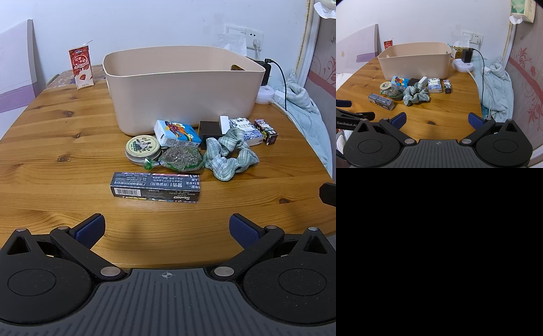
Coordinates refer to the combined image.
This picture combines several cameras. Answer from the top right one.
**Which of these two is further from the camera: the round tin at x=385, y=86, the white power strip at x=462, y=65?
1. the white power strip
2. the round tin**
1.

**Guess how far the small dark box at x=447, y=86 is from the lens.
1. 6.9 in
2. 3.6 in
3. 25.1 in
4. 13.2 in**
4.

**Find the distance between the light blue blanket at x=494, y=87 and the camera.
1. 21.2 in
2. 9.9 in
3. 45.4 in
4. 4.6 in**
1.

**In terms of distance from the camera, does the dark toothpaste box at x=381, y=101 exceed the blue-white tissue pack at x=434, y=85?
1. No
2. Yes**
1.

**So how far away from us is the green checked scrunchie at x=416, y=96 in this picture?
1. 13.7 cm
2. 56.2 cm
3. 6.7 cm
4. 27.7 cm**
4.

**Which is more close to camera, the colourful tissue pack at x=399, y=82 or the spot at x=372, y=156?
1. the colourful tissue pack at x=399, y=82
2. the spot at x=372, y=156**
2.

